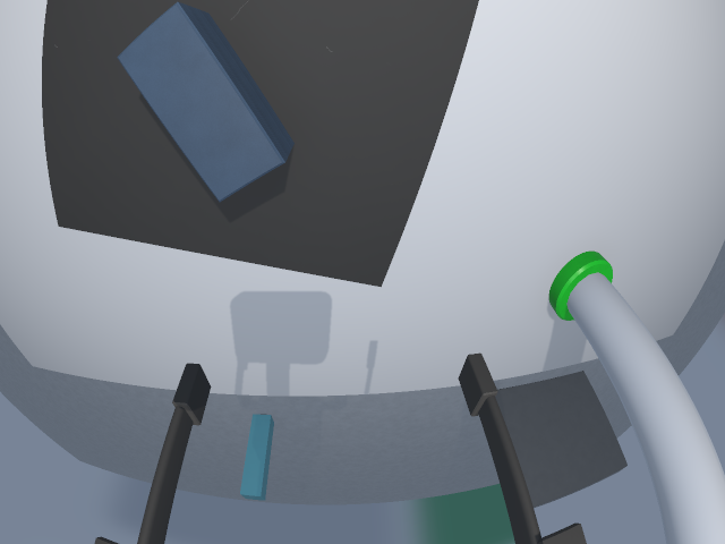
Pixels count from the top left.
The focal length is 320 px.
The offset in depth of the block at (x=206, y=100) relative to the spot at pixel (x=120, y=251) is -11 cm.
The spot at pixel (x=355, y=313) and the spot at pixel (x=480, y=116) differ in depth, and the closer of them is the spot at pixel (x=480, y=116).
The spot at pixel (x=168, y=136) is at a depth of 20 cm.
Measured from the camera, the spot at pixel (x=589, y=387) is 175 cm away.
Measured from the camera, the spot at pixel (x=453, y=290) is 32 cm away.
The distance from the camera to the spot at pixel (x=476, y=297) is 32 cm.
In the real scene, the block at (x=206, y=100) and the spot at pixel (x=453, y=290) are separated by 27 cm, point to point.
